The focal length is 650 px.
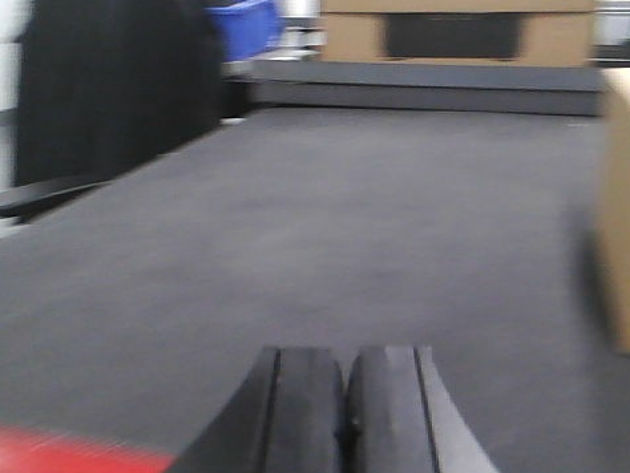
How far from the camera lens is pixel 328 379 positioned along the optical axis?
0.099 meters

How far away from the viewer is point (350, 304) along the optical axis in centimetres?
49.7

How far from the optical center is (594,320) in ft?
1.508

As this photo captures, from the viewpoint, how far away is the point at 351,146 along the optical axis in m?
0.926

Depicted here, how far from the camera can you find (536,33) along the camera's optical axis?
3.674 feet

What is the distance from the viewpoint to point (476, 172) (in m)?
0.802

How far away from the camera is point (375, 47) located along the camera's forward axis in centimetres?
119.7

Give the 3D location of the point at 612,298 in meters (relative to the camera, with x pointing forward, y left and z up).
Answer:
(0.473, -0.214, -0.044)

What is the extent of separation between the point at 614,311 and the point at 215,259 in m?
0.322

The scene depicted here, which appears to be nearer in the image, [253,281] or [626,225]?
[626,225]

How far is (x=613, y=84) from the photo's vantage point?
566mm

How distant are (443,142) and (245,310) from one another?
53.5cm

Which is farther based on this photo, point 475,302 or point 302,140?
point 302,140

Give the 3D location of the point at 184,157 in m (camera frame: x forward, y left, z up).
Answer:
(0.898, 0.179, 0.108)

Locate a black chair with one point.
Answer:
(110, 52)

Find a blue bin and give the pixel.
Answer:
(242, 24)

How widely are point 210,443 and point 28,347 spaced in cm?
40.7

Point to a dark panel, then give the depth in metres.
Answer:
[453, 36], 1.145 metres

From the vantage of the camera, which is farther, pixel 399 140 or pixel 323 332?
pixel 399 140

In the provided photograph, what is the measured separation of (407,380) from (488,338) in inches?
14.33
